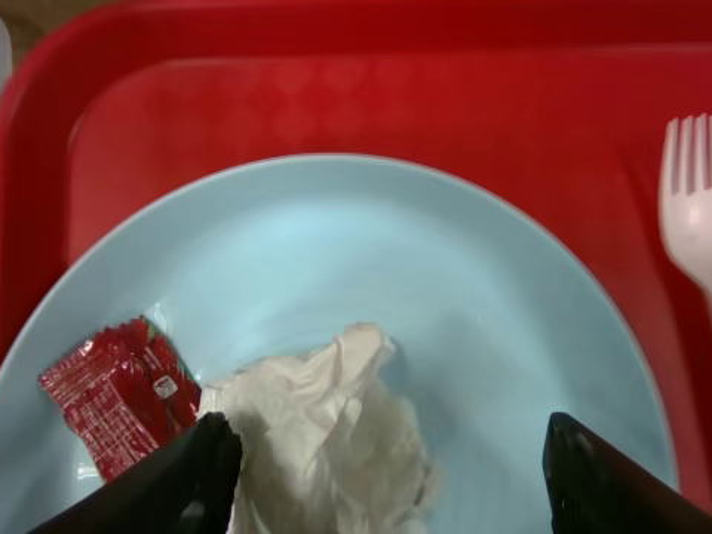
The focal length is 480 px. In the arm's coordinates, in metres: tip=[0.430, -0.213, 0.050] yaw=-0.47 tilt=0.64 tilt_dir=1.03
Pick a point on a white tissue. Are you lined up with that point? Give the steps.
White tissue: at (340, 472)
Spot straight below the gripper: (383, 419)
Gap right in the image ~ -0.009 m
Gap up in the image ~ -0.010 m
Image right, in the arm's axes = (cos(yaw), sin(yaw)) = (cos(-0.47), sin(-0.47)) = (0.892, -0.453)
Image up, in the arm's axes = (-sin(yaw), cos(yaw)) = (0.453, 0.892)
Move = gap right * image right + gap up * image up = -0.009 * (0.892, -0.453) + (-0.010) * (0.453, 0.892) = (-0.013, -0.005) m
New position = tip + move = (0.430, -0.213) + (-0.013, -0.005) = (0.417, -0.218) m
Length of the move = sqrt((-0.013)**2 + (-0.005)**2) = 0.014 m
Lined up (within 0.02 m)? 0.014 < 0.02, so yes
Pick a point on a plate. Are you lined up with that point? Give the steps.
Plate: at (307, 244)
Spot straight below the gripper: (383, 419)
Gap right in the image ~ -0.023 m
Gap up in the image ~ 0.050 m
Image right, in the arm's axes = (cos(yaw), sin(yaw)) = (cos(-0.47), sin(-0.47)) = (0.892, -0.453)
Image up, in the arm's axes = (-sin(yaw), cos(yaw)) = (0.453, 0.892)
Move = gap right * image right + gap up * image up = -0.023 * (0.892, -0.453) + 0.050 * (0.453, 0.892) = (0.002, 0.055) m
New position = tip + move = (0.430, -0.213) + (0.002, 0.055) = (0.432, -0.158) m
Length of the move = sqrt(0.002**2 + 0.055**2) = 0.055 m
Lined up (within 0.02 m)? 0.055 >= 0.02, so no
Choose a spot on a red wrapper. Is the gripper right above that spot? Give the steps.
Red wrapper: at (122, 387)
Spot straight below the gripper: (383, 419)
Gap right in the image ~ -0.072 m
Gap up in the image ~ 0.006 m
Image right, in the arm's axes = (cos(yaw), sin(yaw)) = (cos(-0.47), sin(-0.47)) = (0.892, -0.453)
Image up, in the arm's axes = (-sin(yaw), cos(yaw)) = (0.453, 0.892)
Move = gap right * image right + gap up * image up = -0.072 * (0.892, -0.453) + 0.006 * (0.453, 0.892) = (-0.062, 0.038) m
New position = tip + move = (0.430, -0.213) + (-0.062, 0.038) = (0.368, -0.175) m
Length of the move = sqrt((-0.062)**2 + 0.038**2) = 0.073 m
Lined up (within 0.02 m)? 0.073 >= 0.02, so no
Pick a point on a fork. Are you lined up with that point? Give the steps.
Fork: at (703, 236)
Spot straight below the gripper: (383, 419)
Gap right in the image ~ 0.105 m
Gap up in the image ~ 0.056 m
Image right, in the arm's axes = (cos(yaw), sin(yaw)) = (cos(-0.47), sin(-0.47)) = (0.892, -0.453)
Image up, in the arm's axes = (-sin(yaw), cos(yaw)) = (0.453, 0.892)
Move = gap right * image right + gap up * image up = 0.105 * (0.892, -0.453) + 0.056 * (0.453, 0.892) = (0.119, 0.002) m
New position = tip + move = (0.430, -0.213) + (0.119, 0.002) = (0.549, -0.211) m
Length of the move = sqrt(0.119**2 + 0.002**2) = 0.119 m
Lined up (within 0.02 m)? 0.119 >= 0.02, so no
